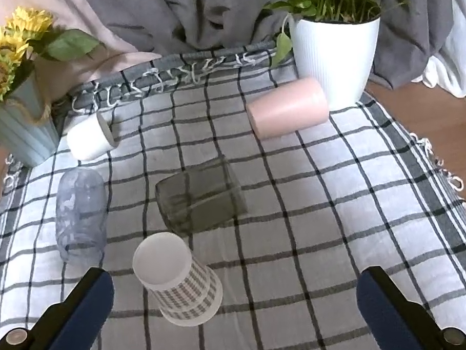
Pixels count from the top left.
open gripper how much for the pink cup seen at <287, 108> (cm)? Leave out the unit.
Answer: 6.8
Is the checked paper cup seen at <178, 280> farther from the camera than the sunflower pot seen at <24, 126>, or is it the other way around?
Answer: sunflower pot
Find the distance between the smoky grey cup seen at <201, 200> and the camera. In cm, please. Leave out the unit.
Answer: 38.6
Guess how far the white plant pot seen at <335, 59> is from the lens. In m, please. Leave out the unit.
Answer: 0.415
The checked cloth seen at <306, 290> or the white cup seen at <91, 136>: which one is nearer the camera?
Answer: checked cloth
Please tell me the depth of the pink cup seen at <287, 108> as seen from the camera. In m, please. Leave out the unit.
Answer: 0.427
